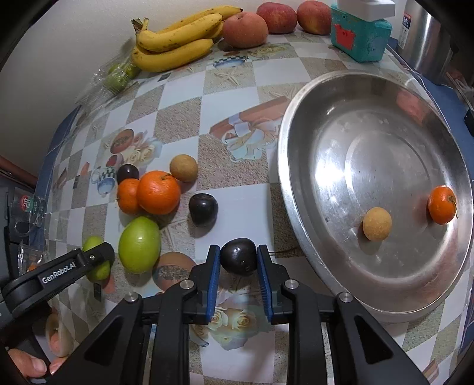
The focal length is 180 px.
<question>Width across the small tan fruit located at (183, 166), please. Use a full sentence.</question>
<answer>Width-wise, the small tan fruit located at (183, 166) comes in at 25 mm.</answer>
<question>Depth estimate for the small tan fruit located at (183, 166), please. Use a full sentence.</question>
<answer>In this image, the depth of the small tan fruit located at (183, 166) is roughly 147 mm.</answer>
